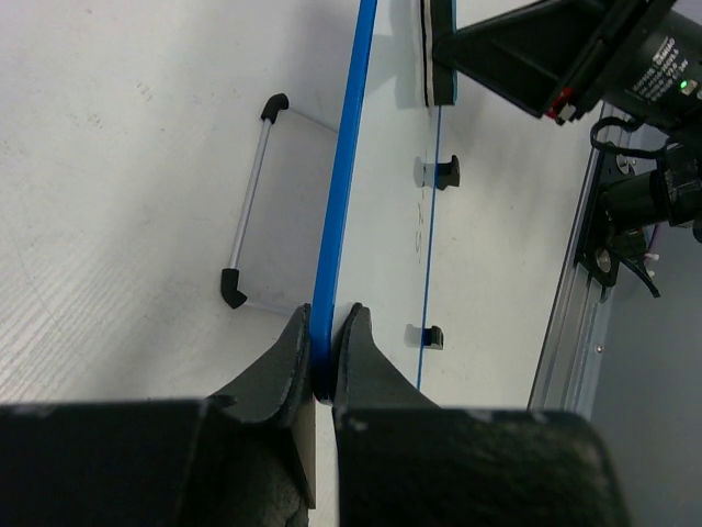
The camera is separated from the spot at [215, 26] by 11.8 in.
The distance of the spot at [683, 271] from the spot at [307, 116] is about 24.5 in.
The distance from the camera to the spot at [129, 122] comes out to 10.2 in.
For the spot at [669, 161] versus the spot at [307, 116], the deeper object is the spot at [669, 161].
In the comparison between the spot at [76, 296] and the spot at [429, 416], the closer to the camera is the spot at [429, 416].
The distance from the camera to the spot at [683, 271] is 24.9 in.
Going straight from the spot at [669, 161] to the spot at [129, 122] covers 19.6 in.
